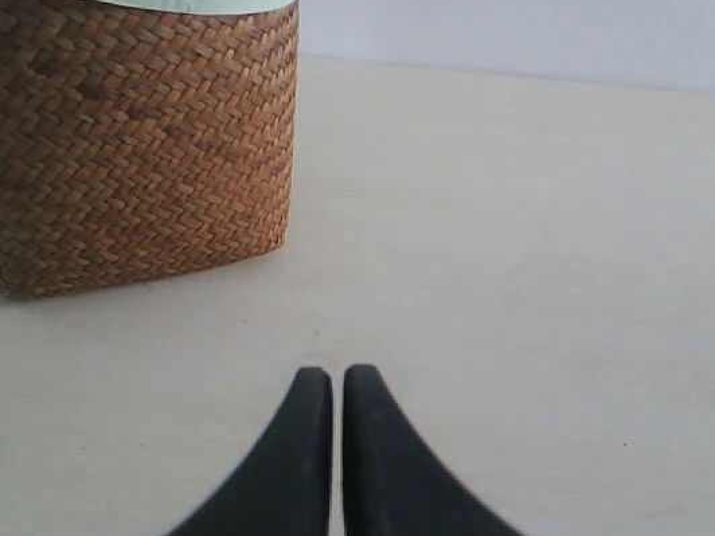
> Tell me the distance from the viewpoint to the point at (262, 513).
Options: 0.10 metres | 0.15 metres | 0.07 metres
0.07 metres
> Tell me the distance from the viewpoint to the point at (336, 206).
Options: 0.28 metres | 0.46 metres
0.46 metres
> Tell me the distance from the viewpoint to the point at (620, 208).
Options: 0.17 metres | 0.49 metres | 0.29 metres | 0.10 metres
0.49 metres
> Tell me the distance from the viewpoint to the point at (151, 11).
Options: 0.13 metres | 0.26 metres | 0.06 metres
0.26 metres
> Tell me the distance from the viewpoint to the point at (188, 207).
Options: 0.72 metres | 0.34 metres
0.34 metres
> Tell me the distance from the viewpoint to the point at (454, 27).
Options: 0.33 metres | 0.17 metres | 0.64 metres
0.64 metres
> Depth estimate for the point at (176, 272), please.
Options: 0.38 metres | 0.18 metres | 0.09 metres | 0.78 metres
0.38 metres
